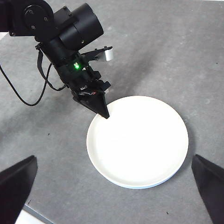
**Question:** What's the forward offset of the blue plate seen at (148, 185) from the fingertips along the tool axis, in cm? Tell me briefly.
**Answer:** 20.5 centimetres along the approach axis.

**Question:** Do you know how far the fingertips are from the white plate seen at (138, 140), in cm? Tell me briefly.
**Answer:** My estimate: 33.8 centimetres.

**Question:** Determine the lateral and vertical displacement of the end effector required to align it with the blue plate seen at (148, 185) in the gripper frame. Answer in cm. Tell me briefly.
**Answer:** The offset is 6.2 centimetres right and 19.3 centimetres down.

